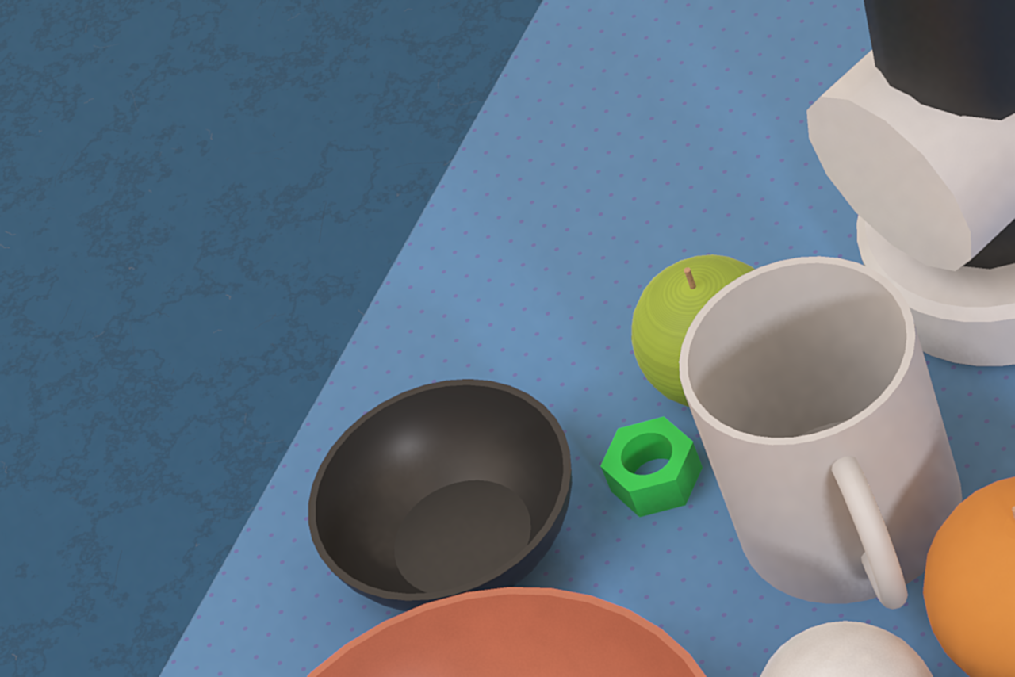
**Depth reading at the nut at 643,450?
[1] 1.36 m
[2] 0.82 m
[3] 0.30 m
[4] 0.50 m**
1

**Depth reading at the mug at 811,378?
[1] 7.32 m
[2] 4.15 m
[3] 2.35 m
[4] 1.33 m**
4

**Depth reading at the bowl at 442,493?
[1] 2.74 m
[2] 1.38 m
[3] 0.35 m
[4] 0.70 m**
2

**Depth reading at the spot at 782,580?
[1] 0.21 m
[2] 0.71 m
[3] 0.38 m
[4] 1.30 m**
4

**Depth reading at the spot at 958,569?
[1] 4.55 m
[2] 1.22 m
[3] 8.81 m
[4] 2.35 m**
2

